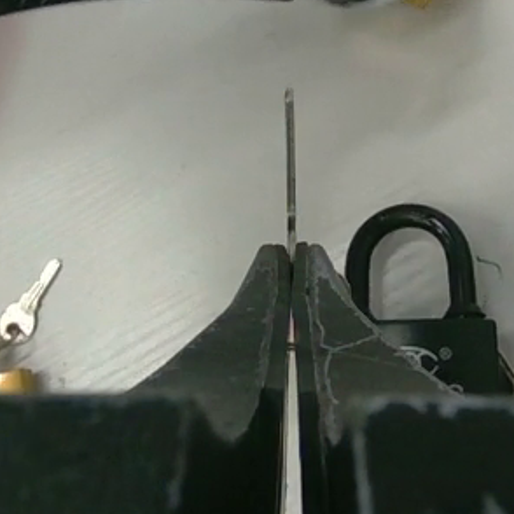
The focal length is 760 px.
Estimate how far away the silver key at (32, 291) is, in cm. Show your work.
Physical span ≈ 3.4 cm
Opposite edges: (6, 343), (47, 262)
Span in pixels = √((47 − 6)² + (343 − 262)²) = 91 px
Distance = focal length × physical span ÷ span in pixels = 760 × 3.4 ÷ 91 = 28.4 cm
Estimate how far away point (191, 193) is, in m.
0.287
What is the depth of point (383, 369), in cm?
8.5
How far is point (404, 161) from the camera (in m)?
0.269
